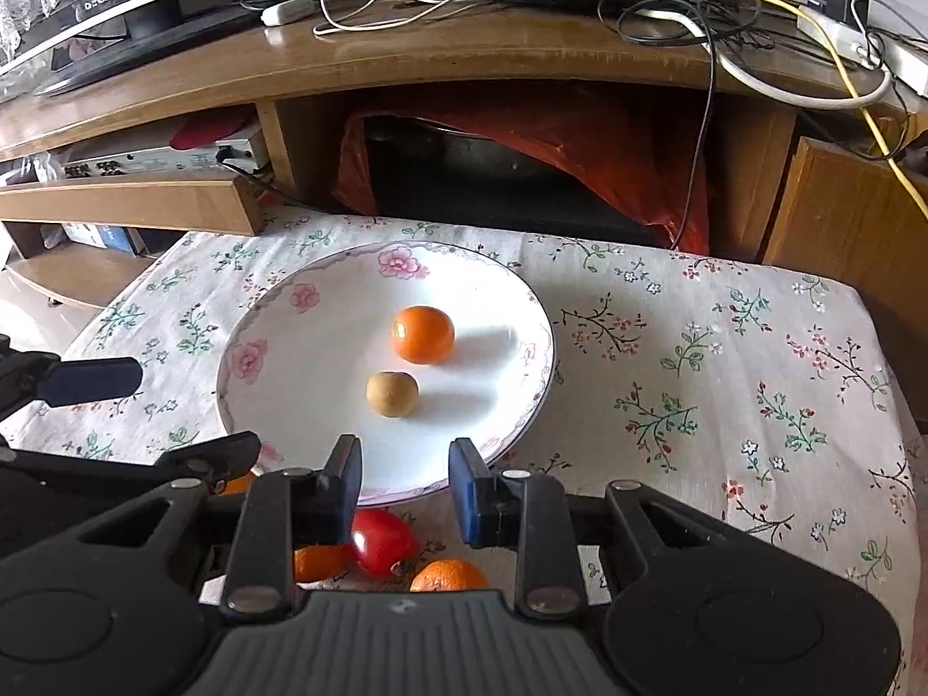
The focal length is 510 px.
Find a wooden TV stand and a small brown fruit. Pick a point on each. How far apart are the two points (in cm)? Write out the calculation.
Wooden TV stand: pixel (466, 61), depth: about 29.8 cm
Small brown fruit: pixel (392, 393), depth: about 25.8 cm
Difference in the image plane: about 21.4 cm
Depth difference = 29.8 - 25.8 = 4.0 cm
Straight-line distance = sqrt(difference in the image plane^2 + depth difference^2) = sqrt(21.4^2 + 4.0^2) = 21.8 cm
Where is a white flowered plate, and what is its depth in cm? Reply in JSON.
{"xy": [296, 375], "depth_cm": 29.4}
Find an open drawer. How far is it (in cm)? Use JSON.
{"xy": [125, 205], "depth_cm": 46.0}
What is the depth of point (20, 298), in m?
1.082
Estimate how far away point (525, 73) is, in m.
0.295
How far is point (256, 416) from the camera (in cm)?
26.5
